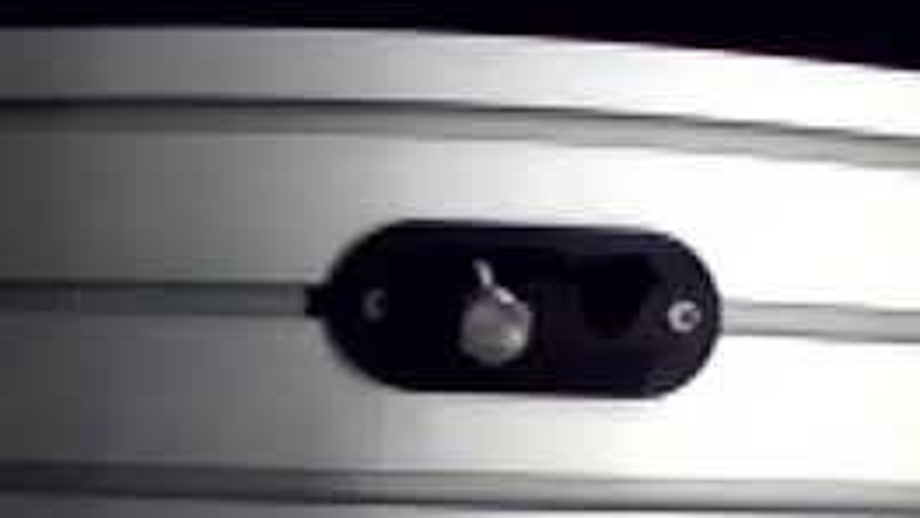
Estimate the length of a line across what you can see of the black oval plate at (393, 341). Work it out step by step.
Physical size: about 4.4 cm
Edges: (513, 392), (519, 224)
Size in the image = sqrt((519 - 513)^2 + (392 - 224)^2) = 168 px
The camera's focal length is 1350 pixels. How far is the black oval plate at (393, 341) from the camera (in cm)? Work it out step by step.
Distance = focal length * physical size / size in the image = 1350 * 4.4 / 168 = 35.4 cm
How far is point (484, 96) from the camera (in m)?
0.352
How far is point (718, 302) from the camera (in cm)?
34.7
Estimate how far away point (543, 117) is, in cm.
35.6
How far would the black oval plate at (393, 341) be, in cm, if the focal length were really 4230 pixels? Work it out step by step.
Distance = focal length * physical size / size in the image = 4230 * 4.4 / 168 = 110.8 cm
